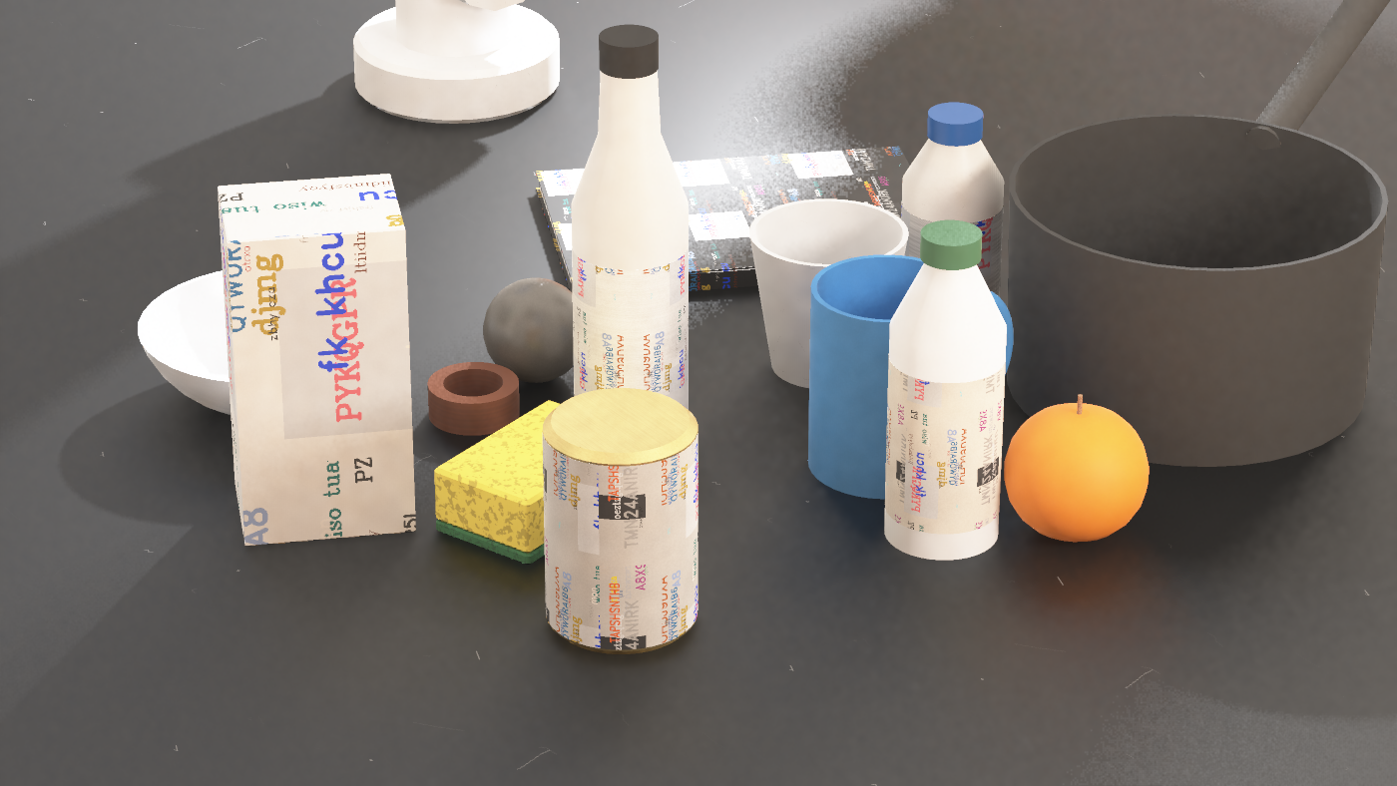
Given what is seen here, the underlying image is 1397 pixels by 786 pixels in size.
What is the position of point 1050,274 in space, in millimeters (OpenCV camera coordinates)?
(183, -62, 2080)

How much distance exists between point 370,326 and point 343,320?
0.01 metres

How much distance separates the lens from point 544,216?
2358 mm

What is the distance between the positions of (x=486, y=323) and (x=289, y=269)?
0.740 ft

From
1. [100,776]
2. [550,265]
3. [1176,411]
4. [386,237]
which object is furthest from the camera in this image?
[550,265]

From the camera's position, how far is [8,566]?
1.99m

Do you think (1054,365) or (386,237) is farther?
(1054,365)

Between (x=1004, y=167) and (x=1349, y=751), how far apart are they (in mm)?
664

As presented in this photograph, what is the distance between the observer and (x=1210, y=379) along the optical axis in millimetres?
2061

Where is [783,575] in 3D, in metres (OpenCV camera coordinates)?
(0.042, 0.091, 1.985)

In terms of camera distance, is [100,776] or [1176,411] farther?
[1176,411]

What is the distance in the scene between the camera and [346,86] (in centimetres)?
253.1

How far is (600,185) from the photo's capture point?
2021mm

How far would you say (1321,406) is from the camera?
6.870 ft

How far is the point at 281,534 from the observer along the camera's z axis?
201.0cm

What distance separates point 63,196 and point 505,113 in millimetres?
283

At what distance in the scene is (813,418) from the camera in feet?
6.77
